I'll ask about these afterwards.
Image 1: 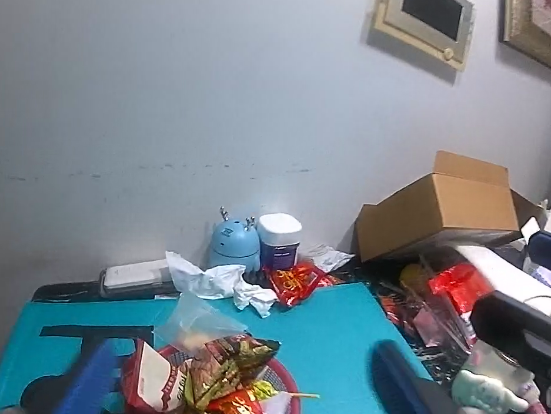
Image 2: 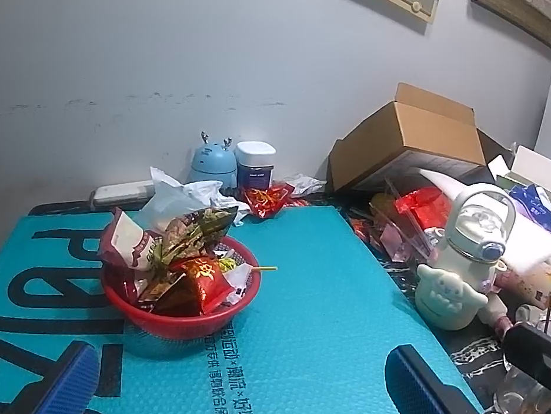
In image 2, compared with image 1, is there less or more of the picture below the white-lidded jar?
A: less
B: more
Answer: B
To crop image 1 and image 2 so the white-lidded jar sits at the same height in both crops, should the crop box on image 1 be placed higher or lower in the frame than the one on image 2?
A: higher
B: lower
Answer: B
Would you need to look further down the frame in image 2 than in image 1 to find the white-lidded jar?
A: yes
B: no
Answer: B
